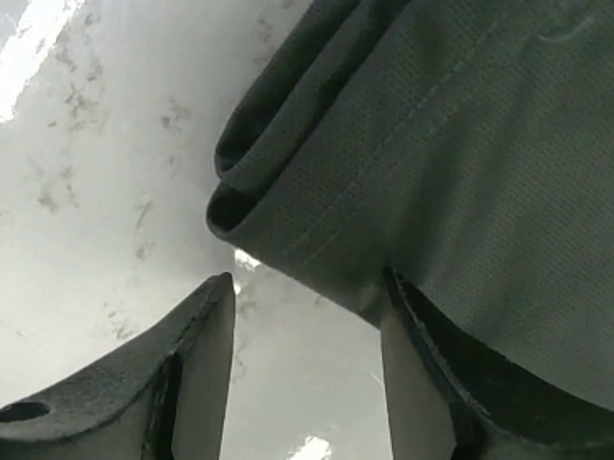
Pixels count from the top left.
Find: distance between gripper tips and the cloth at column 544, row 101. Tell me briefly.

Right now, the cloth at column 544, row 101 is 7 cm from the gripper tips.

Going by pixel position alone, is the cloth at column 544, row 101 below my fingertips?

No.

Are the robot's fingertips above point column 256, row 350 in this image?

Yes.

